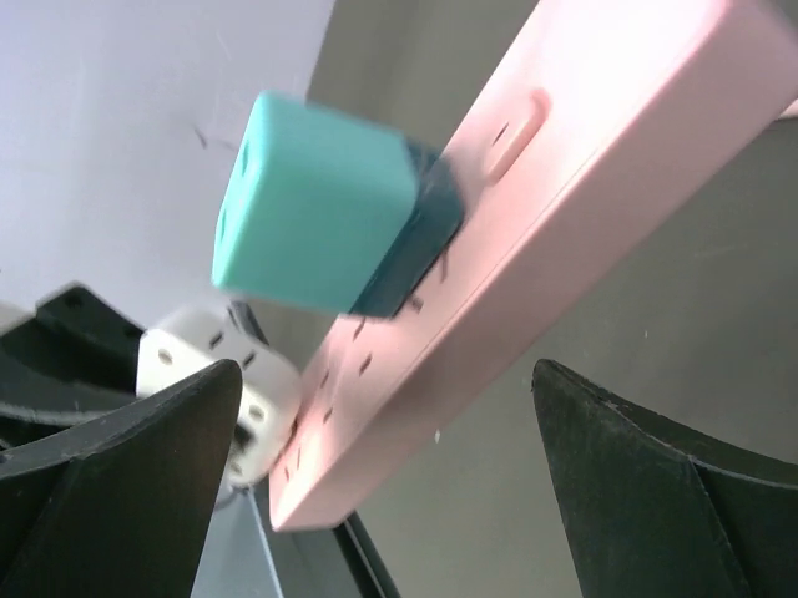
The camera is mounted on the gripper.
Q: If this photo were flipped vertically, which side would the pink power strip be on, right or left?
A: Right
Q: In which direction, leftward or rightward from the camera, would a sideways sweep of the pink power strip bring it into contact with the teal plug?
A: Leftward
